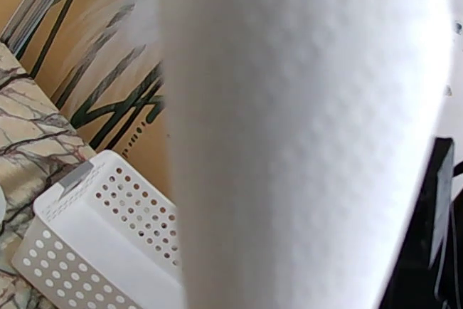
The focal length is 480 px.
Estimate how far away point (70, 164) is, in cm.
63.4
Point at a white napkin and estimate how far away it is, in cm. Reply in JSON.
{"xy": [306, 8], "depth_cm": 3.9}
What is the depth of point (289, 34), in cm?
4.0
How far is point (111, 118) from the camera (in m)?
0.780
